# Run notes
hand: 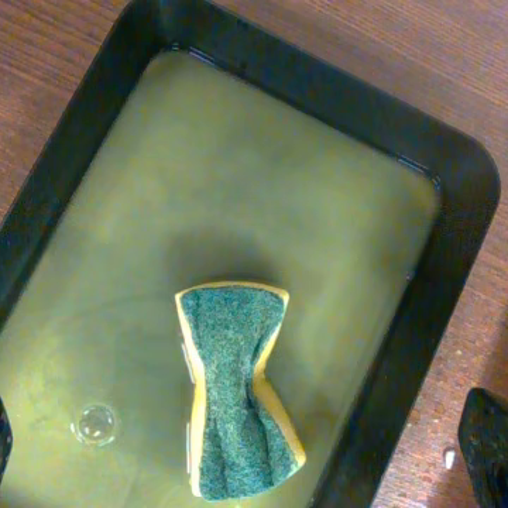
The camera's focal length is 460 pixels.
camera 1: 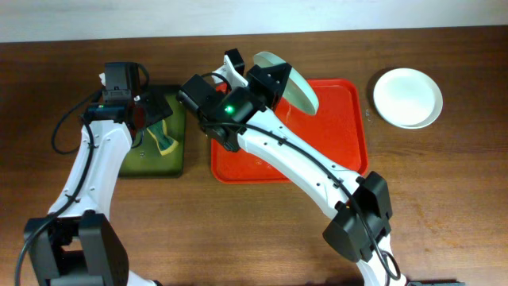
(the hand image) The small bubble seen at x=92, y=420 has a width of 2 cm.
